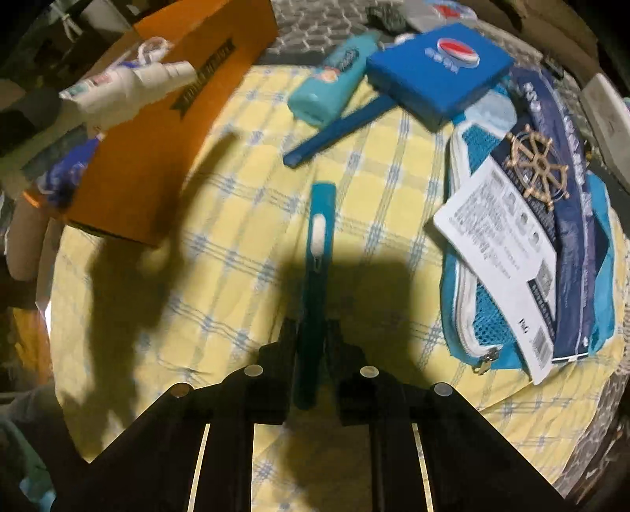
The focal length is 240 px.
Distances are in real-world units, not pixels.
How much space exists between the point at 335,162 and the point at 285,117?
6.2 cm

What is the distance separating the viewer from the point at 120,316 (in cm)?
16.3

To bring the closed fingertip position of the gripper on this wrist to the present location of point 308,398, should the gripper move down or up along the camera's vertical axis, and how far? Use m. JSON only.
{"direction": "down", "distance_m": 0.042}

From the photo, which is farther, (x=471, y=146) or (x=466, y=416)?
(x=471, y=146)

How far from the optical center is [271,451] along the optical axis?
129 millimetres

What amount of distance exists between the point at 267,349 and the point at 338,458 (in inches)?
4.19

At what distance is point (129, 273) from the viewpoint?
0.553 feet

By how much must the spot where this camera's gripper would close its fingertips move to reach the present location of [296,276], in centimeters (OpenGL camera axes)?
(-0.9, 2.7, -2.0)

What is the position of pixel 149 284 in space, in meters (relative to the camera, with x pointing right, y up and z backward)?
(-0.128, -0.018, -0.163)

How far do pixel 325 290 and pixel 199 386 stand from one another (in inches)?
4.43

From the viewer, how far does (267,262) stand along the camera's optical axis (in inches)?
6.03

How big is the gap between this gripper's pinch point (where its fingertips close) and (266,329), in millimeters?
33

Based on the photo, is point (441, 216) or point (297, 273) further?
point (297, 273)

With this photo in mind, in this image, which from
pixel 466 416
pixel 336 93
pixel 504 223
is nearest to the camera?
pixel 466 416

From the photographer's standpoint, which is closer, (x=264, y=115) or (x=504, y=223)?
(x=504, y=223)

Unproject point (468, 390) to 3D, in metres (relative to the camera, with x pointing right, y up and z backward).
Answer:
(0.108, -0.087, -0.120)

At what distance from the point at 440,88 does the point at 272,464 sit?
0.982 feet

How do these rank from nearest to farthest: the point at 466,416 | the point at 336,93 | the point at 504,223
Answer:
1. the point at 466,416
2. the point at 504,223
3. the point at 336,93

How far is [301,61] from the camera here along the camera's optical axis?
0.609ft

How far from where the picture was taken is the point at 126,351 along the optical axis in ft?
0.52

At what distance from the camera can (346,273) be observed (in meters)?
0.15

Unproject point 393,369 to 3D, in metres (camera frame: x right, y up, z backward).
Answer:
(0.052, -0.066, -0.132)

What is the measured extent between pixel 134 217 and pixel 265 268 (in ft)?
0.34

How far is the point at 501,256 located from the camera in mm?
115

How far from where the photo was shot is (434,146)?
0.495 ft

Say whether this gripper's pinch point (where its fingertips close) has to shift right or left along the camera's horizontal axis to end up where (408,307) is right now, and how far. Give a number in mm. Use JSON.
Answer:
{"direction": "right", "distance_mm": 60}

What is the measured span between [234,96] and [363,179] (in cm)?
15.3
